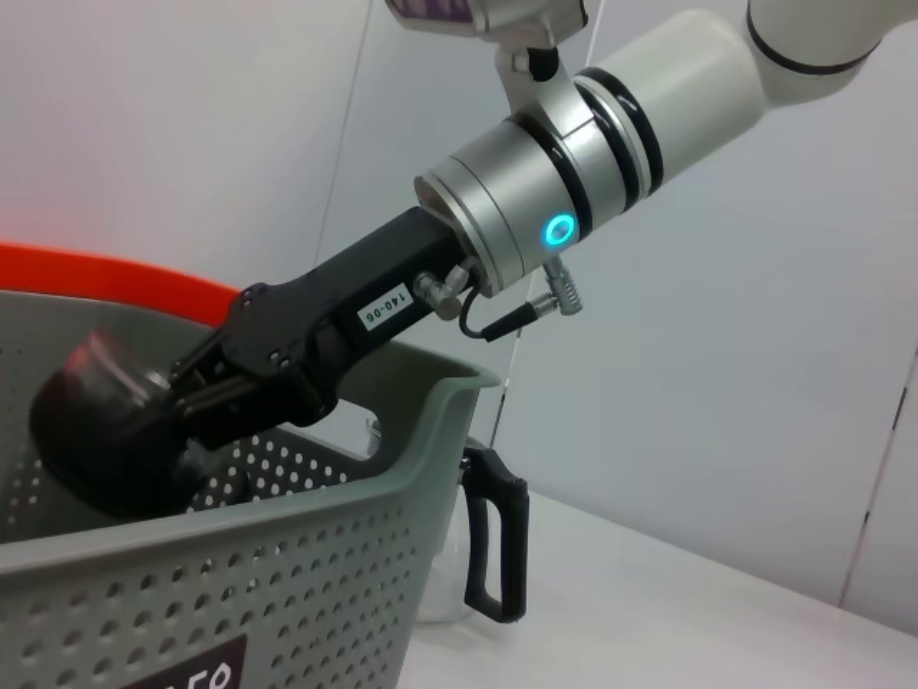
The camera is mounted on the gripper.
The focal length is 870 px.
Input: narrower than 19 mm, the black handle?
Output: no
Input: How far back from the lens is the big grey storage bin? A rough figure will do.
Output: 285 mm from the camera.
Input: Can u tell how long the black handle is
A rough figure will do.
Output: Looks like 106 mm.
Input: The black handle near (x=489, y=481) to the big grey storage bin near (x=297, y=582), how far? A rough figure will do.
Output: The distance is about 280 mm.
